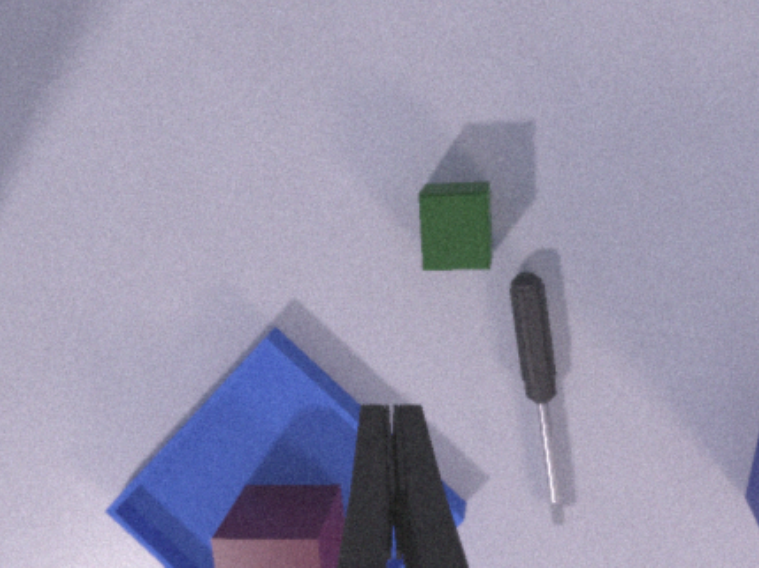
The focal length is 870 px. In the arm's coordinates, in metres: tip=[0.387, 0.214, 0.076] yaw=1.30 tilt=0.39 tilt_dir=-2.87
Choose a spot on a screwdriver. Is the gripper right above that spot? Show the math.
Screwdriver: pixel (538, 370)
Going straight down, the gripper lands at: (456, 245)
Error right in the image ≈ 0.033 m
Error up in the image ≈ -0.050 m
Image right, in the arm's axes = (cos(yaw), sin(yaw)) = (cos(1.30), sin(1.30)) = (0.267, 0.964)
Image up, in the arm's axes = (-sin(yaw), cos(yaw)) = (-0.964, 0.267)
Move = error right × image right + error up × image up = 0.033 × (0.267, 0.964) + (-0.050) × (-0.964, 0.267) = (0.057, 0.018) m
Goal = tip + move = (0.387, 0.214) + (0.057, 0.018) = (0.444, 0.232) m
Length of the move = √(0.057² + 0.018²) = 0.060 m
Lined up (within 0.02 m)? 0.060 ≥ 0.02, so no
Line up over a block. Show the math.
Block: pixel (455, 225)
Going straight down, the gripper lands at: (456, 245)
Error right in the image ≈ 0.000 m
Error up in the image ≈ 0.007 m
Image right, in the arm's axes = (cos(yaw), sin(yaw)) = (cos(1.30), sin(1.30)) = (0.267, 0.964)
Image up, in the arm's axes = (-sin(yaw), cos(yaw)) = (-0.964, 0.267)
Move = error right × image right + error up × image up = 0.000 × (0.267, 0.964) + 0.007 × (-0.964, 0.267) = (-0.007, 0.002) m
Goal = tip + move = (0.387, 0.214) + (-0.007, 0.002) = (0.380, 0.216) m
Length of the move = √((-0.007)² + 0.002²) = 0.007 m
Lined up before moving (within 0.02 m)? 0.007 < 0.02, so yes
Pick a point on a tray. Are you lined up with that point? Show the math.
Tray: pixel (243, 446)
Going straight down, the gripper lands at: (456, 245)
Error right in the image ≈ -0.089 m
Error up in the image ≈ -0.098 m
Image right, in the arm's axes = (cos(yaw), sin(yaw)) = (cos(1.30), sin(1.30)) = (0.267, 0.964)
Image up, in the arm's axes = (-sin(yaw), cos(yaw)) = (-0.964, 0.267)
Move = error right × image right + error up × image up = -0.089 × (0.267, 0.964) + (-0.098) × (-0.964, 0.267) = (0.071, -0.112) m
Goal = tip + move = (0.387, 0.214) + (0.071, -0.112) = (0.458, 0.102) m
Length of the move = √(0.071² + (-0.112)²) = 0.133 m
Lined up (within 0.02 m)? 0.133 ≥ 0.02, so no
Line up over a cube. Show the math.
Cube: pixel (282, 528)
Going straight down, the gripper lands at: (456, 245)
Error right in the image ≈ -0.062 m
Error up in the image ≈ -0.113 m
Image right, in the arm's axes = (cos(yaw), sin(yaw)) = (cos(1.30), sin(1.30)) = (0.267, 0.964)
Image up, in the arm's axes = (-sin(yaw), cos(yaw)) = (-0.964, 0.267)
Move = error right × image right + error up × image up = -0.062 × (0.267, 0.964) + (-0.113) × (-0.964, 0.267) = (0.092, -0.090) m
Goal = tip + move = (0.387, 0.214) + (0.092, -0.090) = (0.479, 0.124) m
Length of the move = √(0.092² + (-0.090)²) = 0.129 m
Lined up before moving (within 0.02 m)? 0.129 ≥ 0.02, so no
